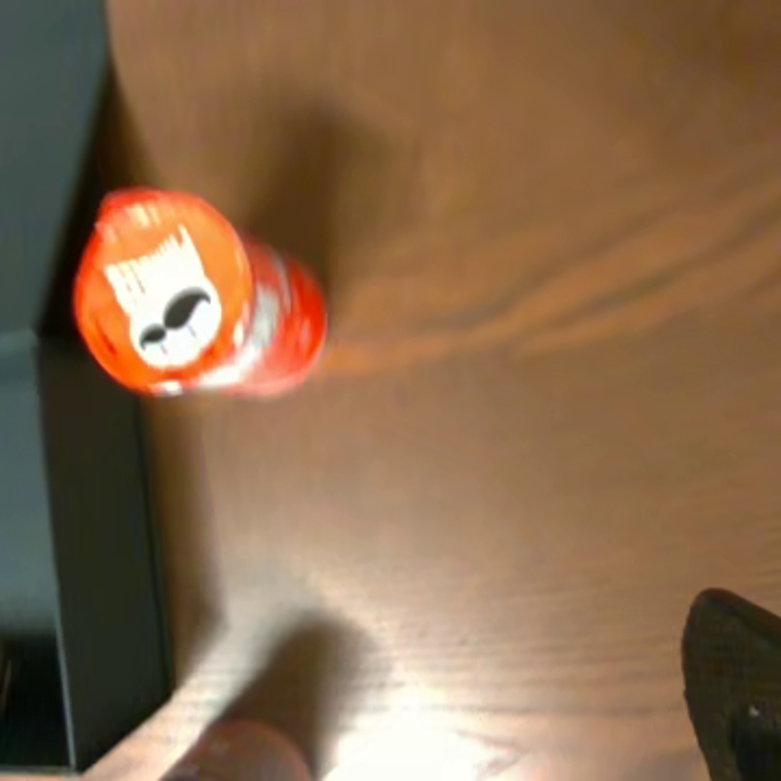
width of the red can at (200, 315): 6.7 cm
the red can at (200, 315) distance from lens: 25.5 cm
